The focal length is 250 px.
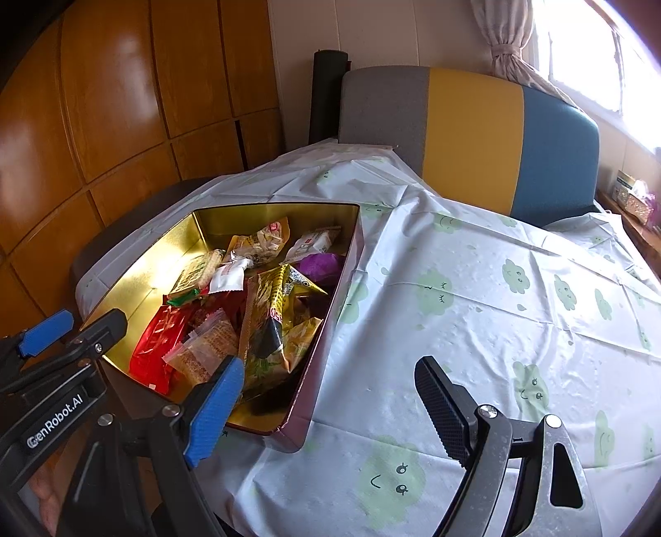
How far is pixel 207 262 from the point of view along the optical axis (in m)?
0.276

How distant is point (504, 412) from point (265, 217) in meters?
0.365

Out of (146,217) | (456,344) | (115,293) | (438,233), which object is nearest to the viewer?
(456,344)

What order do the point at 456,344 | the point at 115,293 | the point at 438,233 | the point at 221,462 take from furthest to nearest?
the point at 438,233 > the point at 115,293 > the point at 456,344 > the point at 221,462

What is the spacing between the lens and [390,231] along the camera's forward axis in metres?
0.341

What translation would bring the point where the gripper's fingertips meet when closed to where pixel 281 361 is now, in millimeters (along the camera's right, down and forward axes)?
(-31, 9, 24)

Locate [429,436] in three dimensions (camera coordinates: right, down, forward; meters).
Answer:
(0.072, 0.105, 0.149)

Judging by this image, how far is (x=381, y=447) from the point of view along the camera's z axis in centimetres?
14.8

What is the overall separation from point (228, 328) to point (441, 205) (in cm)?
39.0

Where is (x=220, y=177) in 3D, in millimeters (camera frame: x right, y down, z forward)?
(-325, -336, 666)

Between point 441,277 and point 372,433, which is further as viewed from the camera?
point 441,277

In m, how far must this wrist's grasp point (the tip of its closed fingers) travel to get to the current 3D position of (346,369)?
0.080

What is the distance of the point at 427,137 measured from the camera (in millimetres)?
778

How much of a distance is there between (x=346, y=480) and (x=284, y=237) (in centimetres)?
26.5

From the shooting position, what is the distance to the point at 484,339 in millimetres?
206

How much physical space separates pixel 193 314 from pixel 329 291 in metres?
0.143

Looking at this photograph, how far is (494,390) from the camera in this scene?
16.7 cm

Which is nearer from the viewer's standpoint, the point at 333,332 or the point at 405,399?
the point at 405,399

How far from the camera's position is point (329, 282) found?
0.723ft

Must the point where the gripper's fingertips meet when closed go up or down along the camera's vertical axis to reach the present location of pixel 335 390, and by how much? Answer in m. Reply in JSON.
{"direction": "down", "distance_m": 0.043}

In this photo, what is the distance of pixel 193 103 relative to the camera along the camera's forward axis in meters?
0.743

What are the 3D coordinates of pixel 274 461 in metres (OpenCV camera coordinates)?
(-0.038, 0.122, 0.147)

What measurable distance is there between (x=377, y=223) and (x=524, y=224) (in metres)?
0.293

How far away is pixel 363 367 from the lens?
7.90 inches

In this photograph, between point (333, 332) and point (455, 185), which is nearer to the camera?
point (333, 332)

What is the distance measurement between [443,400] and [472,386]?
13.1cm

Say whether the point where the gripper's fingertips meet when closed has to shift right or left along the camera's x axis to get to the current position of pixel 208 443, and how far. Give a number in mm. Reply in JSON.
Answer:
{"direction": "left", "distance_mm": 41}
